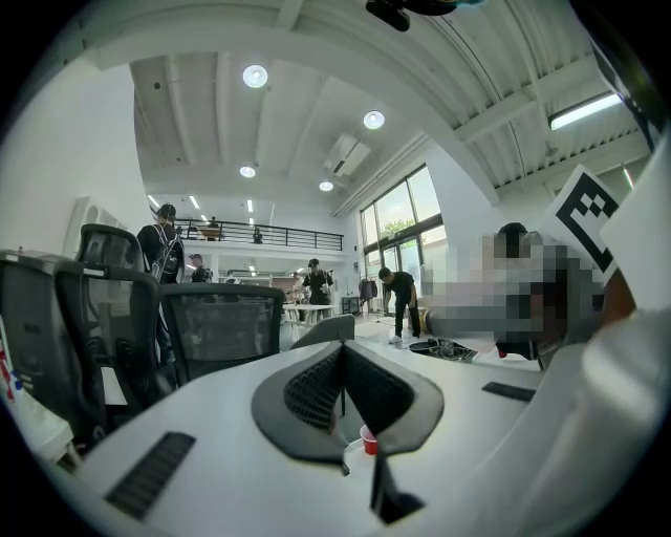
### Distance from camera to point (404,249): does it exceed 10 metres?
no

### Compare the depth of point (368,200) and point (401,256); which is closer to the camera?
point (401,256)

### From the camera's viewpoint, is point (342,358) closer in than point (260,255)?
yes

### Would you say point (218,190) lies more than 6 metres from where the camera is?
no

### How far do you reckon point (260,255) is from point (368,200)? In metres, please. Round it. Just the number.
4.1

